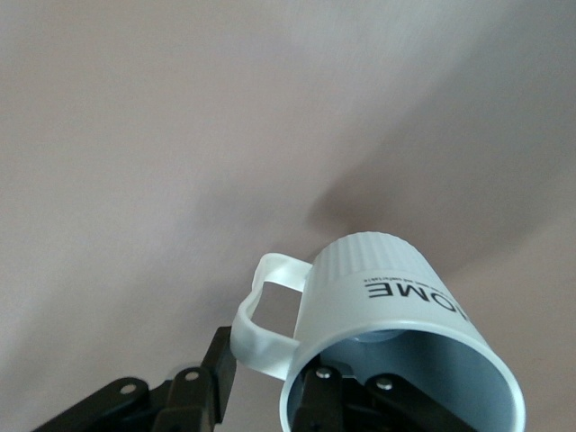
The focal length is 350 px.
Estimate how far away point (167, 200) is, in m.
0.246
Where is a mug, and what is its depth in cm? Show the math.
Pixel: (379, 314)
Opposite edges: (231, 332), (477, 332)
Apparent size = 477 − 231 = 246 px
Real size ≈ 9.0 cm
Depth = focal length × real size ÷ apparent size = 350 × 9.0 ÷ 246 = 12.8 cm
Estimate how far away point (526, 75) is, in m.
0.195
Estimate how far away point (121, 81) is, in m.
0.225
